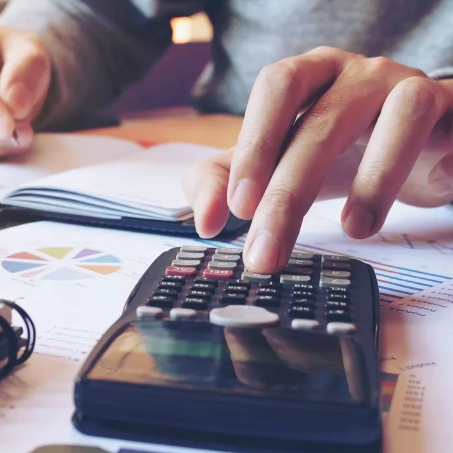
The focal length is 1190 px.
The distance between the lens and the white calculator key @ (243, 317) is 34 cm.
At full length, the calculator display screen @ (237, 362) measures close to 7 cm.
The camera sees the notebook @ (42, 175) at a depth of 61 cm.
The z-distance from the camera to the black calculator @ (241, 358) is 32 cm.
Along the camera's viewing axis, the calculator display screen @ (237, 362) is 32 cm out.
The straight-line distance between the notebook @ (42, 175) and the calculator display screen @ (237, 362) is 30 cm.
